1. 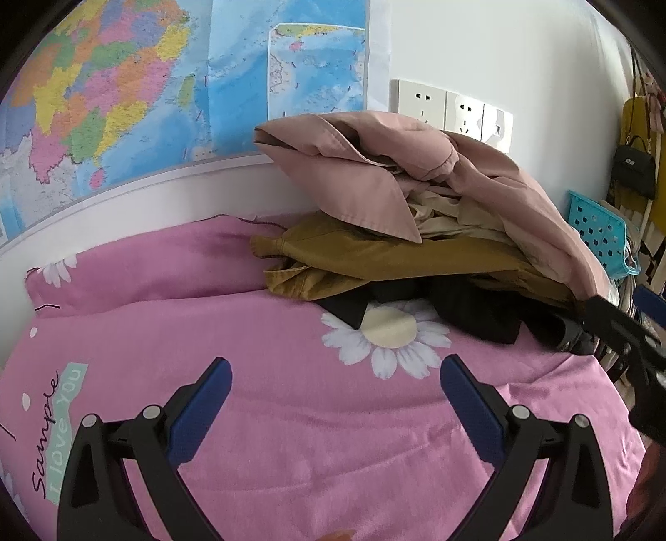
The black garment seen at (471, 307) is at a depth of 264mm.
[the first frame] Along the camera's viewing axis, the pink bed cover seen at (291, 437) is 178mm out.
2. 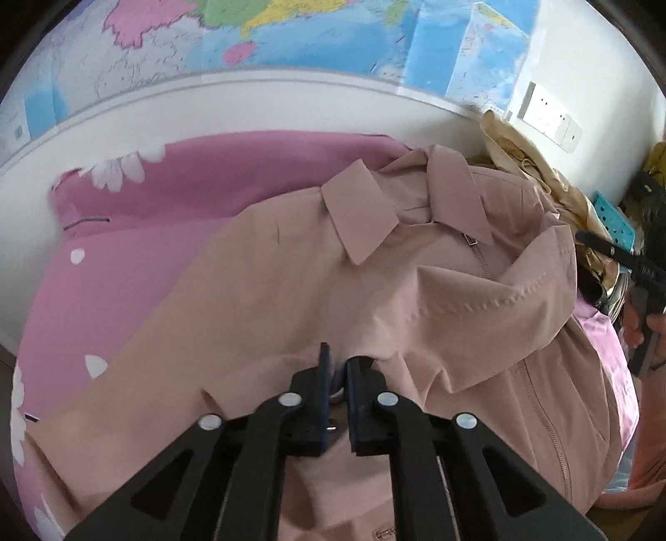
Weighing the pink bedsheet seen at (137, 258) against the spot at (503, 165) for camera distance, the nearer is the pink bedsheet seen at (137, 258).
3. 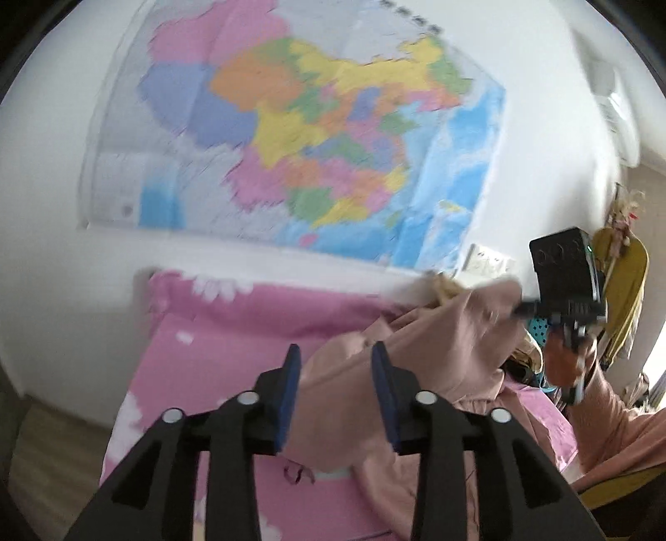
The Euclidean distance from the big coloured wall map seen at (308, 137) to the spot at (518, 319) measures 434mm.
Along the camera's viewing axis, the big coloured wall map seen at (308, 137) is 416mm out.
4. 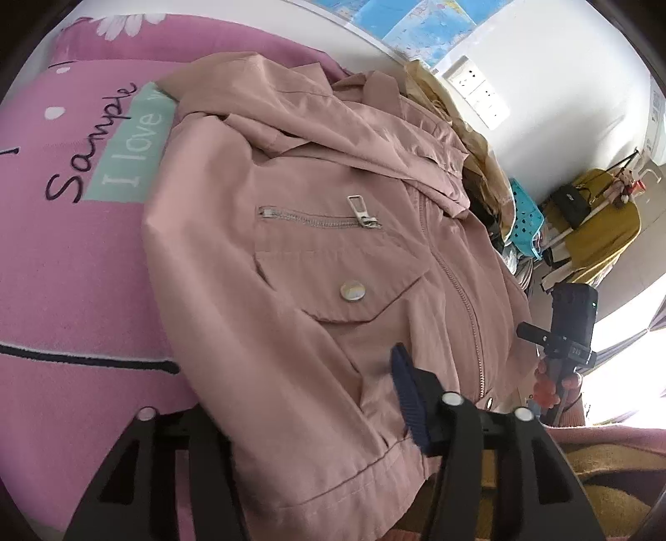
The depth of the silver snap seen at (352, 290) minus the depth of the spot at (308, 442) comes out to 75mm.
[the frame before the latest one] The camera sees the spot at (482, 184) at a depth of 569mm.
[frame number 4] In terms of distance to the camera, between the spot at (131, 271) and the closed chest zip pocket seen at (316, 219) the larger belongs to the closed chest zip pocket seen at (316, 219).
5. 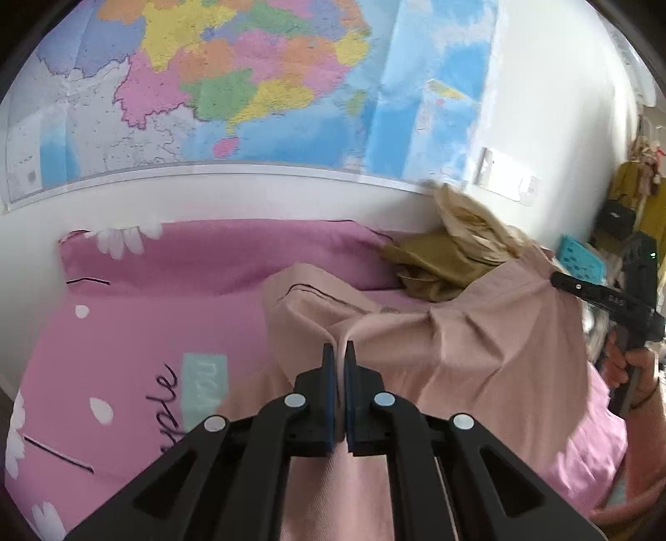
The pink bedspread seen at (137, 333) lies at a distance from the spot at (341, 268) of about 315mm.
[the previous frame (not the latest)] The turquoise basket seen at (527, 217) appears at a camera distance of 721mm.
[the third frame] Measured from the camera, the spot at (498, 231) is 649mm away.
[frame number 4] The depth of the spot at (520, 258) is 1029mm.
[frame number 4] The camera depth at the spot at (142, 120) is 133mm.
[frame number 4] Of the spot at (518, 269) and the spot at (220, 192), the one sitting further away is the spot at (518, 269).
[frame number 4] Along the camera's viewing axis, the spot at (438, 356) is 145mm out.
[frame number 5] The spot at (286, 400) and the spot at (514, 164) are 613mm apart.
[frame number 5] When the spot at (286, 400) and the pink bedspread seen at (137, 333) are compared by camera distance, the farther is the pink bedspread seen at (137, 333).
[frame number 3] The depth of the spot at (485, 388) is 419mm.
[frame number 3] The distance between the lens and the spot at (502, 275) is 729mm.
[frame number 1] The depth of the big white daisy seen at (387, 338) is 265mm.
